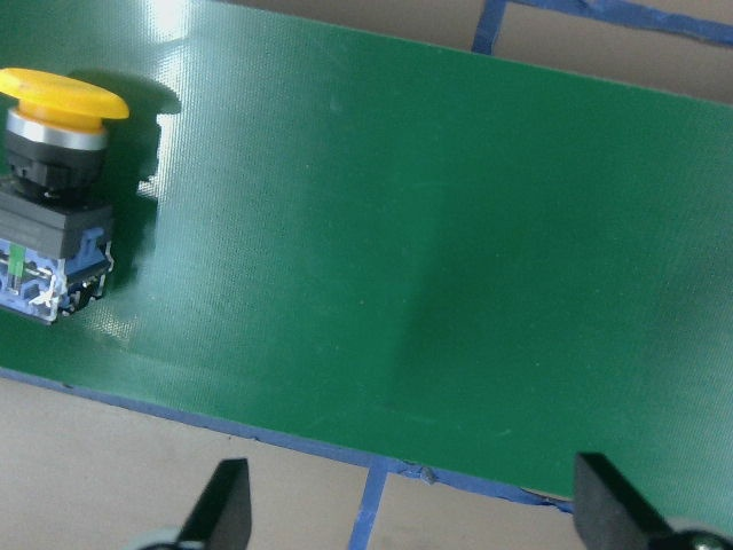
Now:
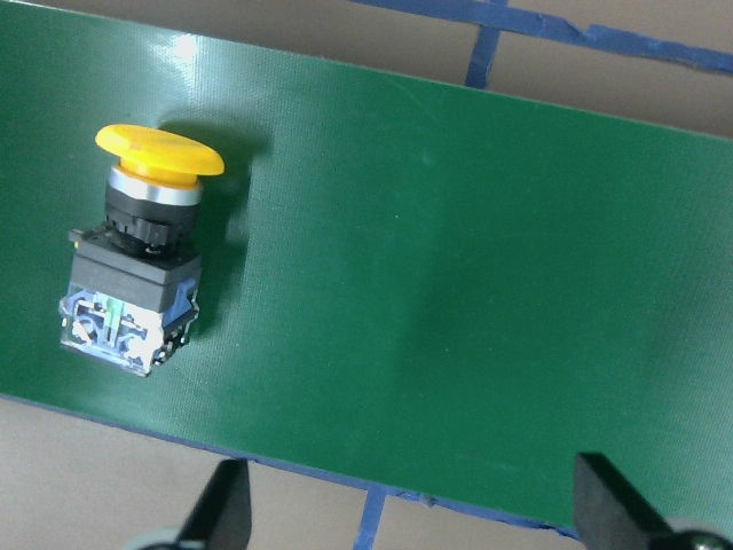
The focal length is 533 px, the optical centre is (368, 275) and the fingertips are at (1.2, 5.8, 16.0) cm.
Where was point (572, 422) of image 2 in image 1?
[575, 411]
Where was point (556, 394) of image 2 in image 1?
[559, 380]
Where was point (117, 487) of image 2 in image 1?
[116, 467]
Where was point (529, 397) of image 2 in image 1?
[534, 379]
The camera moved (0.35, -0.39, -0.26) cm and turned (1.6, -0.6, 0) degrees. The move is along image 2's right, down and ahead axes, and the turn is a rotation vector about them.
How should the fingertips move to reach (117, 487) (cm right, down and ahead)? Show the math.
Match in image 1: (116, 467)
Lens distortion: small
Corrected for the turn = (116, 467) rotated by (-1.6, 0.6, 0) degrees = (120, 483)
Disparity in y = 483 - 487 = -4 px, too small to triangulate
Depth by eye ≈ 30.5 cm
Right of the camera = (x - centre x) · depth / focal length = (117 - 368) · 30.5 / 533 = -14.4 cm
Down from the camera = (y - centre y) · depth / focal length = (487 - 275) · 30.5 / 533 = 12.1 cm
From the fingertips = (right, down, depth) - fingertips = (-14.4, 12.1, 30.5) - (1.2, 5.8, 16.0) = (-15.6, 6.3, 14.5) cm
Is that point where the fingertips would close? no
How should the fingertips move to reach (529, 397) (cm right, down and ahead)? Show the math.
Match in image 1: (534, 379)
Lens distortion: small
Corrected for the turn = (534, 379) rotated by (-1.6, 0.6, 0) degrees = (541, 395)
Disparity in x = 541 - 529 = 12 px
Pixels from centre = 541 - 368 = 173 px
Depth = (focal length · move right - pixels from centre · move ahead) / disparity = (533 · 0.35 - 173 · (-0.26)) / 12 = (186.55 - (-44.98)) / 12 = 231.53 / 12 = 19.3 cm
Right of the camera = (x - centre x) · depth / focal length = (529 - 368) · 19.3 / 533 = 5.8 cm
Down from the camera = (y - centre y) · depth / focal length = (397 - 275) · 19.3 / 533 = 4.4 cm
From the fingertips = (right, down, depth) - fingertips = (5.8, 4.4, 19.3) - (1.2, 5.8, 16.0) = (4.6, -1.4, 3.3) cm
Is that point where the fingertips would close? no
